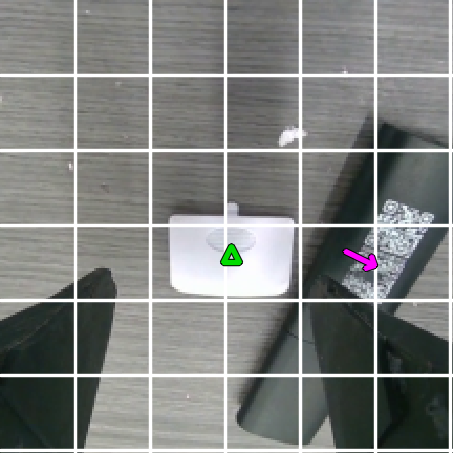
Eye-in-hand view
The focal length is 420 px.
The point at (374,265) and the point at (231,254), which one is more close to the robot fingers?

point at (231,254)

